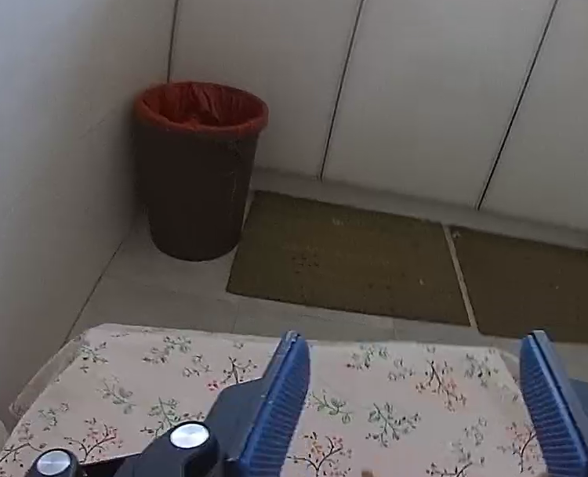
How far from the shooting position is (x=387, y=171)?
44.32 inches

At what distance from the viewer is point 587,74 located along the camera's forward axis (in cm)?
89.9

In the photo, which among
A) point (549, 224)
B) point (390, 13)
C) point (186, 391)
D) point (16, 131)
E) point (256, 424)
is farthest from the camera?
point (549, 224)

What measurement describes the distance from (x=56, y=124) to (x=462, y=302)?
841 mm

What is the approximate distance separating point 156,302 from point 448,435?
61.4cm

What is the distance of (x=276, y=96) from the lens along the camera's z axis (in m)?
1.048

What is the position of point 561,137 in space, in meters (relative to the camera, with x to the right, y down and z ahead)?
(0.624, -0.243, 1.000)

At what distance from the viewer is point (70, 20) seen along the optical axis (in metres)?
0.573

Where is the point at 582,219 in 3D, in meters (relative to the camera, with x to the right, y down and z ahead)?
(0.765, -0.049, 1.127)

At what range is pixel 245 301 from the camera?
911mm

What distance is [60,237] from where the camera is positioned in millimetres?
705

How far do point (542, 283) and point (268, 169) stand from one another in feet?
2.381

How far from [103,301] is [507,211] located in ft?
3.178

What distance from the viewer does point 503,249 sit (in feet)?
3.817

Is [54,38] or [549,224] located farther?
[549,224]

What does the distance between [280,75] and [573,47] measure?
2.145 ft

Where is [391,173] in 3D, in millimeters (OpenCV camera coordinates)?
(229, -155, 1125)

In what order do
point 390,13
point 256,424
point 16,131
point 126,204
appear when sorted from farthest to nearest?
point 126,204
point 390,13
point 16,131
point 256,424

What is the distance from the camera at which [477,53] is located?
0.923 metres

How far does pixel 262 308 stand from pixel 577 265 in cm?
85.3

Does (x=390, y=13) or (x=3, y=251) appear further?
(x=390, y=13)

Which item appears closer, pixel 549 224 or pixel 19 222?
pixel 19 222

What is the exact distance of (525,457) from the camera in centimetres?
39.6
